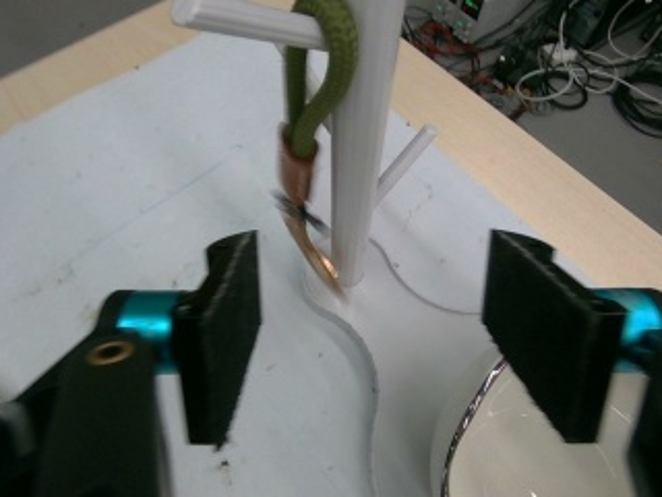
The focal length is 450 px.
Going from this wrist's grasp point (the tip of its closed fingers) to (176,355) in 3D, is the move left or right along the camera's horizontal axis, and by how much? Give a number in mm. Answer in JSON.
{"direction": "left", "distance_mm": 33}

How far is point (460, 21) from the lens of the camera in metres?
1.262

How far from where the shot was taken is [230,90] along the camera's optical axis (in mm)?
367

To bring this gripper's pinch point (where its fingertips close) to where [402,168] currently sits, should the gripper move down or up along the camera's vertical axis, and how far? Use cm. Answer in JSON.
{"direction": "up", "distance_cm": 4.4}

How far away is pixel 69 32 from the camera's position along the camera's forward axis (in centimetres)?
127.3

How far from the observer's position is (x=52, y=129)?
1.142 feet

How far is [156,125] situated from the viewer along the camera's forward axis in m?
0.351

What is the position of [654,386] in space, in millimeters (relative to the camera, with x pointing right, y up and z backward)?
(46, -20, -64)

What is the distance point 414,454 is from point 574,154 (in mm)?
1121

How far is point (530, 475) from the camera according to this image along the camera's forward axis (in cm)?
22.8

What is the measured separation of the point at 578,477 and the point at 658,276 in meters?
0.169

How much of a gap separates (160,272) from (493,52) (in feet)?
4.212

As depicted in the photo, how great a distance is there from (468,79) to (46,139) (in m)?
1.123

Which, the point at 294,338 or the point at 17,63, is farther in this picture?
the point at 17,63

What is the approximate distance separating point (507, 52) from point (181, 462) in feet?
4.353

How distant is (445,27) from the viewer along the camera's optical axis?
4.302 ft

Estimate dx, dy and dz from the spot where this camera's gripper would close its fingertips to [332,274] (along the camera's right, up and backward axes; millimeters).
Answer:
(-7, -8, -145)

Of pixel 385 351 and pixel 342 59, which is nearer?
pixel 342 59

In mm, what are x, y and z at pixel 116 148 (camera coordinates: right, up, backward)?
(-163, 77, -340)

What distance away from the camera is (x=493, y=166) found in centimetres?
35.6

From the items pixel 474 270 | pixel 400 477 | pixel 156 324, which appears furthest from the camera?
pixel 474 270

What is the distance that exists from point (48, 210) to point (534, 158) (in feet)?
1.213

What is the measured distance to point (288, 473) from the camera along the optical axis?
24.1cm

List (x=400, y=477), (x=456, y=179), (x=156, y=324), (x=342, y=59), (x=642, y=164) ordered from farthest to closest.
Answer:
(x=642, y=164) > (x=456, y=179) > (x=400, y=477) > (x=342, y=59) > (x=156, y=324)

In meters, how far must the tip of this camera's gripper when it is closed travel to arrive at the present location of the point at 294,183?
0.067

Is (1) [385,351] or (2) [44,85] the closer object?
(1) [385,351]

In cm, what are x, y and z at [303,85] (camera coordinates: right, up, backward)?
(-0.9, 5.0, -13.9)
